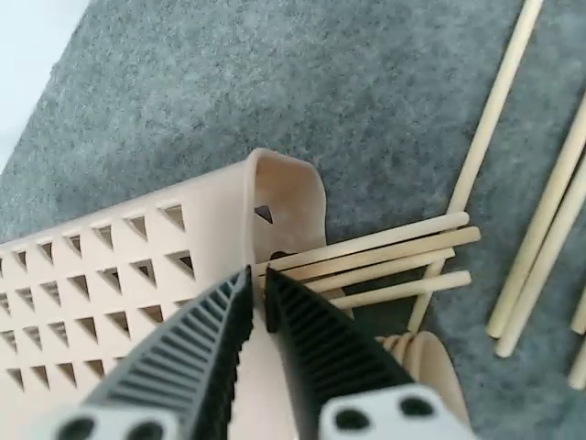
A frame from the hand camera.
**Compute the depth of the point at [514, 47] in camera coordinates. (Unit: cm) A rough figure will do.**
14 centimeters

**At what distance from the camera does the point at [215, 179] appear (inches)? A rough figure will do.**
6 inches

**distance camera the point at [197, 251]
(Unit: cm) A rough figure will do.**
15 centimeters

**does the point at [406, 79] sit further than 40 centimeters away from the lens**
Nope

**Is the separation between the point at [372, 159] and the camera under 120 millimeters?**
Nope

